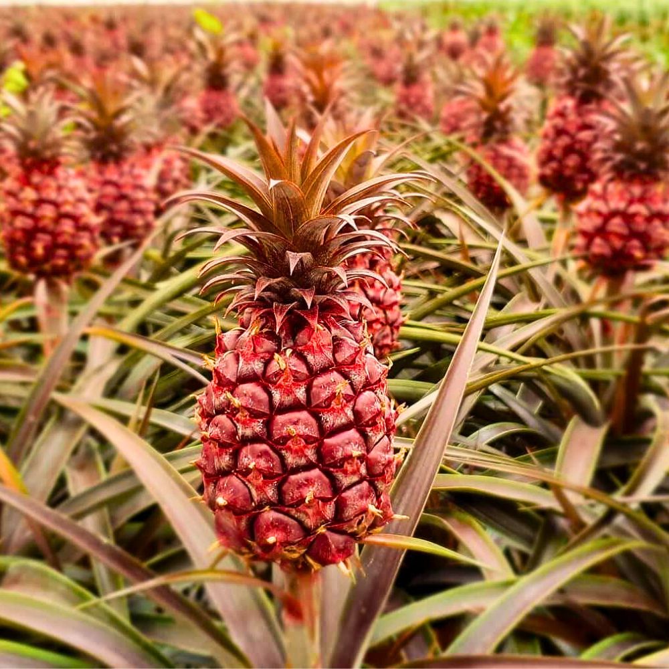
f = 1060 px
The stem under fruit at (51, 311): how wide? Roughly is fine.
roughly 3cm

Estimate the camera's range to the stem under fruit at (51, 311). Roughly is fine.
roughly 122cm

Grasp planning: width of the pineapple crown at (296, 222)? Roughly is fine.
roughly 13cm

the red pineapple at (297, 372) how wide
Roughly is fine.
roughly 10cm

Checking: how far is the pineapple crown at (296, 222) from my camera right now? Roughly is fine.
roughly 59cm

